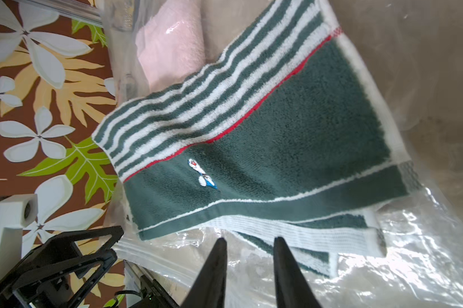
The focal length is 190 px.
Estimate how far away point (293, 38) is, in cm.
12.8
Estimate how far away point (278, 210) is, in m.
0.152
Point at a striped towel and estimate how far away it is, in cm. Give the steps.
Location: (265, 150)
Opposite edges: (204, 66), (323, 274)
Size in the image = √((323 − 204)² + (274 − 66)²) = 240 px
True size ≈ 19.9 cm
Distance = focal length × true size / size in the image = 190 × 19.9 / 240 = 15.8 cm
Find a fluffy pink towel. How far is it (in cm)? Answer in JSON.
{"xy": [169, 38], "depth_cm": 25.9}
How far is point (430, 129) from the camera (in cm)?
11.6
